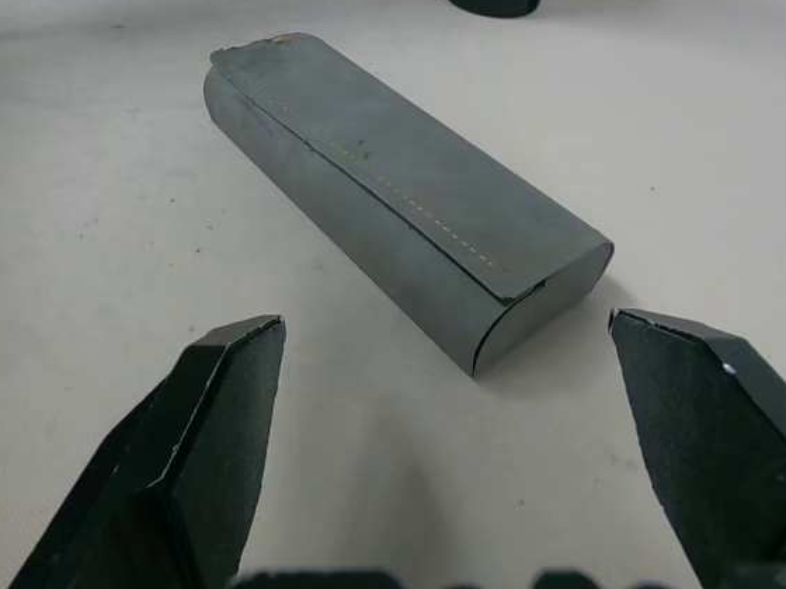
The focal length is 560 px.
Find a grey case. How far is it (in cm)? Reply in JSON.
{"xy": [479, 257], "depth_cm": 13.2}
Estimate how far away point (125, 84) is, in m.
0.224
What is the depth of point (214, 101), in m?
0.194
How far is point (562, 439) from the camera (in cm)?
13.4
